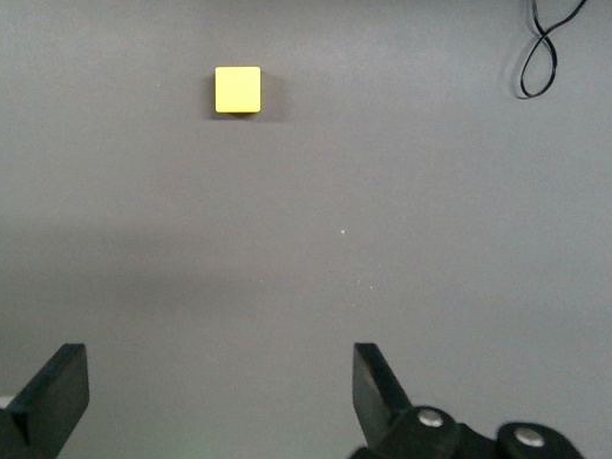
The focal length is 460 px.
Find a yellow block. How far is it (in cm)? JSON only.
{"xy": [236, 82], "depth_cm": 50.7}
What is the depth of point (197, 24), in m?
0.544
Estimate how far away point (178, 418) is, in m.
0.654
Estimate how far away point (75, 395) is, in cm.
14.3
